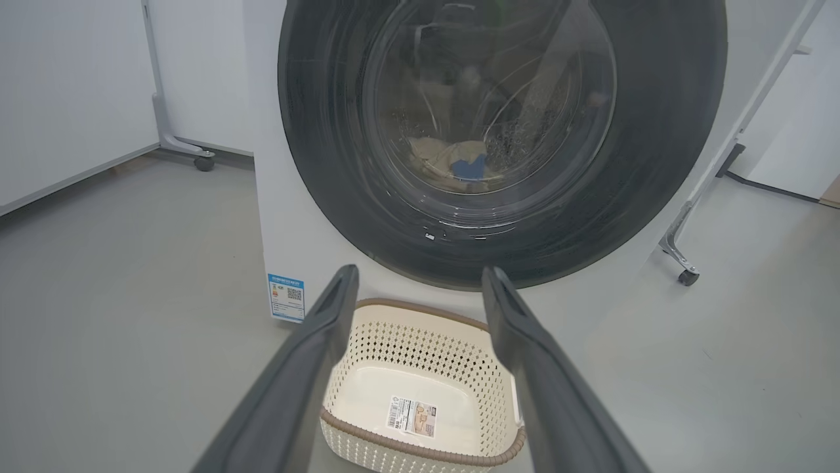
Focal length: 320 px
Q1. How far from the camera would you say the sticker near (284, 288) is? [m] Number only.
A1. 0.576

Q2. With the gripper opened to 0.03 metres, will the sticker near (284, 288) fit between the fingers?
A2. no

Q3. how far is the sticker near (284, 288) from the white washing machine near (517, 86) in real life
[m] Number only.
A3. 0.496

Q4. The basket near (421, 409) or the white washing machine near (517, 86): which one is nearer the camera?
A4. white washing machine

